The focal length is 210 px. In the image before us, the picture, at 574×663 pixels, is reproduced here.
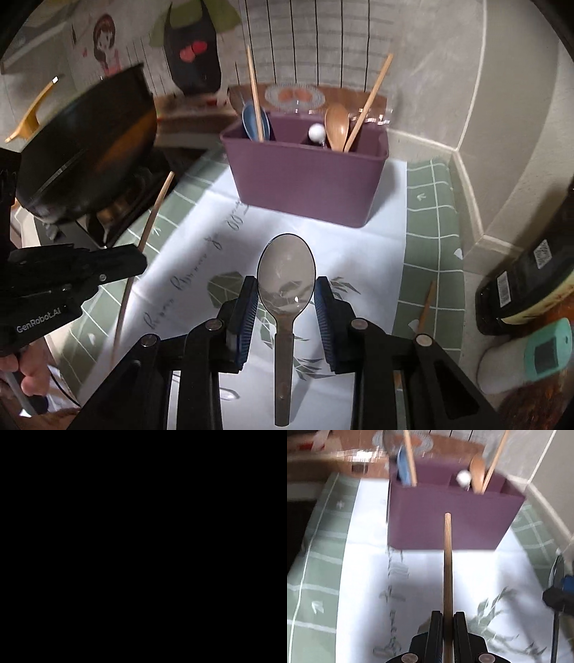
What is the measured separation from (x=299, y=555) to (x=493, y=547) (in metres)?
0.29

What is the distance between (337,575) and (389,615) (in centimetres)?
8.3

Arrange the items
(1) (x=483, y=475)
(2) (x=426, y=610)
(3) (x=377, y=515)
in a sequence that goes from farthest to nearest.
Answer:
(3) (x=377, y=515) > (1) (x=483, y=475) > (2) (x=426, y=610)

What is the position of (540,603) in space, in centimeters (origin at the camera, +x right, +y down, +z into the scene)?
(16.8, 8.7, 28.5)

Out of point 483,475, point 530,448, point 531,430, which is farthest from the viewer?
point 530,448

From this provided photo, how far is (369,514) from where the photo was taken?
1.113ft

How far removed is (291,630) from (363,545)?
0.507ft

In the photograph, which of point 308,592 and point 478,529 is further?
point 478,529

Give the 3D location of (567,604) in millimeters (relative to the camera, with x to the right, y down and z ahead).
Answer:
(105, 44, 134)

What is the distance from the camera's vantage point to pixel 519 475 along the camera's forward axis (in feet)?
1.51

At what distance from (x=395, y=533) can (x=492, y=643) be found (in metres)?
0.19

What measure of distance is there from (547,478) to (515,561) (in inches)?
9.19

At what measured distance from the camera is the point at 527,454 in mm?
420

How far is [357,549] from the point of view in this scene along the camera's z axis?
282 millimetres

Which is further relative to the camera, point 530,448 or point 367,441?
point 530,448

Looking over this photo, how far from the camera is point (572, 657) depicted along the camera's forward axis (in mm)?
218

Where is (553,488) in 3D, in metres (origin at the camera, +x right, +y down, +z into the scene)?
(0.267, -0.132, 0.395)

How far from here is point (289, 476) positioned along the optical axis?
36.3 cm

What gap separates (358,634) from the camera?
0.20 metres

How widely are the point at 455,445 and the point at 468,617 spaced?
33.1 centimetres

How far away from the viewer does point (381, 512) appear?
35.0 centimetres

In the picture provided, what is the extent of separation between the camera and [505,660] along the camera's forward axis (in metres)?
0.07

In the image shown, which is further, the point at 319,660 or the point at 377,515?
the point at 377,515
